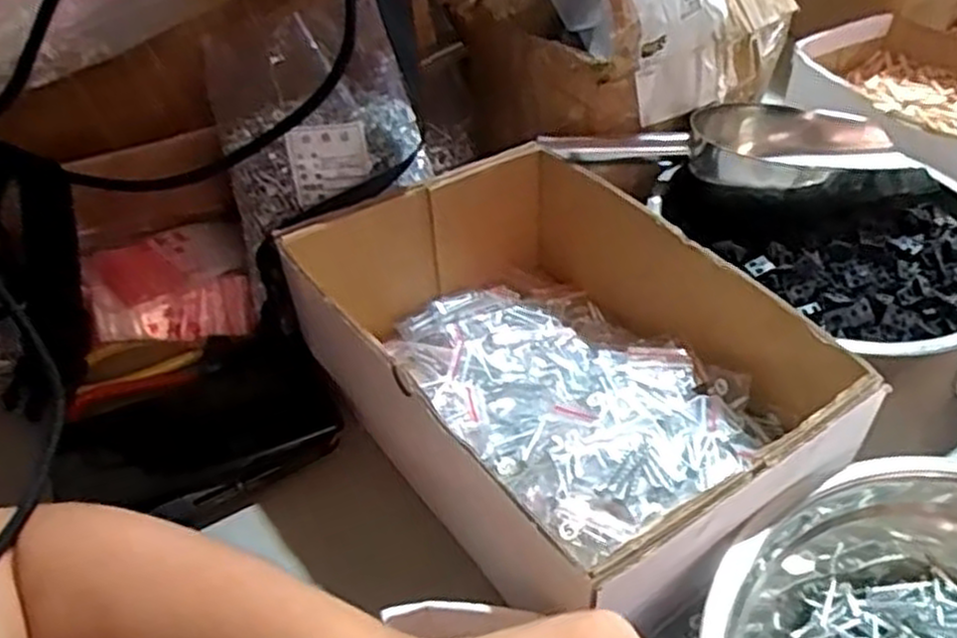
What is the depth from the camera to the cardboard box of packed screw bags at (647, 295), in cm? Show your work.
Edges: (317, 221), (671, 621)
Physical span parallel to the image plane ≈ 31.2 cm
Span in pixels = √((671 − 317)² + (621 − 221)²) = 534 px
Focal length ≈ 790 px
Distance = focal length × physical span ÷ span in pixels = 790 × 31.2 ÷ 534 = 46.2 cm
